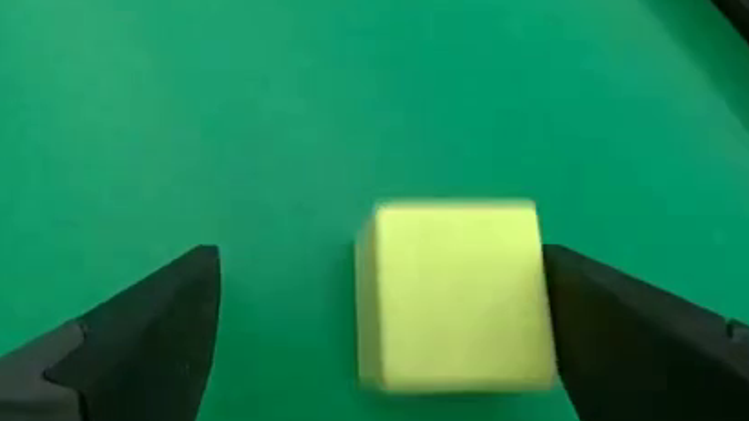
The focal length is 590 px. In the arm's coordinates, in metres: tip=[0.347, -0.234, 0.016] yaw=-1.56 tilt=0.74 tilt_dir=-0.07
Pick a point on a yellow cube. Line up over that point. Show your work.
Yellow cube: at (454, 294)
Going straight down, the gripper lands at: (377, 266)
Gap right in the image: about 0.011 m
Gap up in the image: about -0.006 m
Image right, in the arm's axes = (cos(yaw), sin(yaw)) = (cos(-1.56), sin(-1.56)) = (0.011, -1.000)
Image up, in the arm's axes = (-sin(yaw), cos(yaw)) = (1.000, 0.011)
Move = gap right * image right + gap up * image up = 0.011 * (0.011, -1.000) + (-0.006) * (1.000, 0.011) = (-0.006, -0.011) m
New position = tip + move = (0.347, -0.234) + (-0.006, -0.011) = (0.341, -0.245) m
Distance to move = sqrt((-0.006)^2 + (-0.011)^2) = 0.013 m
Lined up before moving (within 0.02 m)? 0.013 < 0.02, so yes
